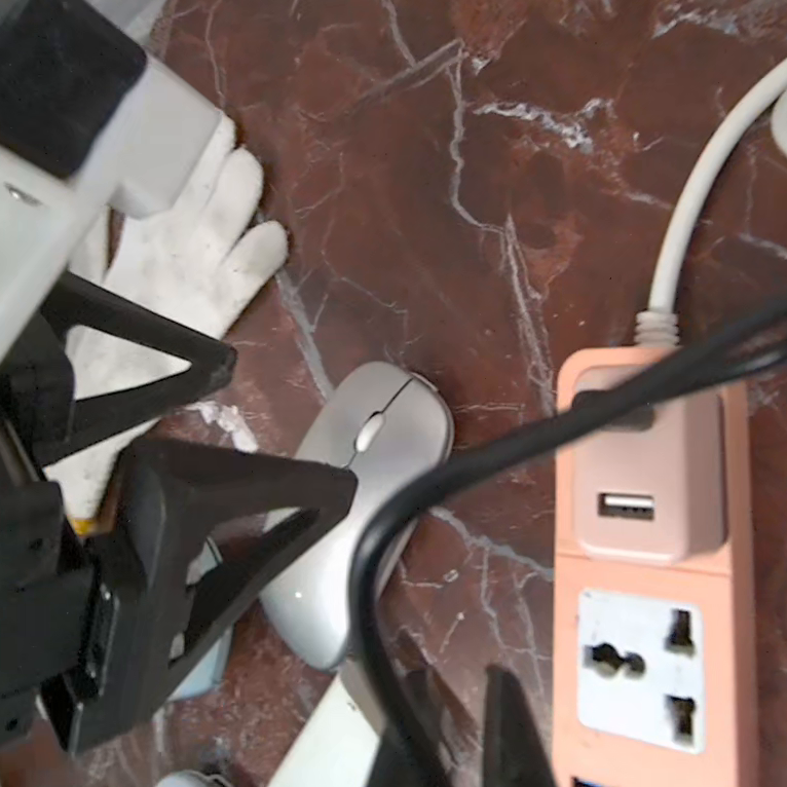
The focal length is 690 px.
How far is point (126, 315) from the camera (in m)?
0.23
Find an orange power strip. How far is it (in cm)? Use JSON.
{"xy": [652, 627], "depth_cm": 18.6}
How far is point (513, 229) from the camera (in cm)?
26.5
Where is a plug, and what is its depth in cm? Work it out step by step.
Pixel: (652, 460)
Edge pixels: (574, 482), (723, 476)
Size in the image = √((723 - 574)² + (482 - 476)²) = 149 px
Actual size ≈ 4.0 cm
Distance = focal length · actual size / size in the image = 690 · 4.0 / 149 = 18.5 cm
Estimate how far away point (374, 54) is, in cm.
32.0
